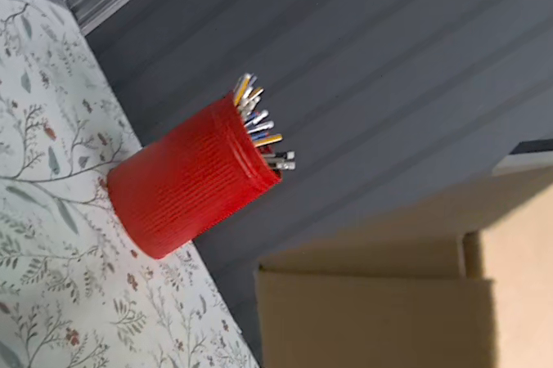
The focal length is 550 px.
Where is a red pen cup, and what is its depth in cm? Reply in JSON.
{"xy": [194, 176], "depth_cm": 53.0}
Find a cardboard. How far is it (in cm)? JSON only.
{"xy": [429, 315], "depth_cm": 10.6}
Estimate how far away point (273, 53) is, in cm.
73.6
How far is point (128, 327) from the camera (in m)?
0.472
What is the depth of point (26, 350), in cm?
35.0
